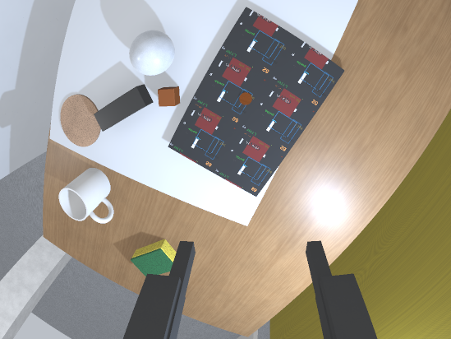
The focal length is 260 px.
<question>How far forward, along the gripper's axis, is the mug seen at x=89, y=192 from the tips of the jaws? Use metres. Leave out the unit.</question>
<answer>0.209</answer>
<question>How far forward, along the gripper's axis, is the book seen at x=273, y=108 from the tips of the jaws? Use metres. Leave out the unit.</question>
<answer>0.249</answer>
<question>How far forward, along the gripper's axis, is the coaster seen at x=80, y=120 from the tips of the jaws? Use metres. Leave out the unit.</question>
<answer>0.272</answer>
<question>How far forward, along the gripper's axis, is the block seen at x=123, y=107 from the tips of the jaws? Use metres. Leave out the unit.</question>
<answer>0.241</answer>
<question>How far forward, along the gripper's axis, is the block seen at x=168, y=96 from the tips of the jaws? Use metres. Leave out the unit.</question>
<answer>0.242</answer>
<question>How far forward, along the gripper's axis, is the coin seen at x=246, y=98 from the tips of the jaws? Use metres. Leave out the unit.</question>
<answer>0.249</answer>
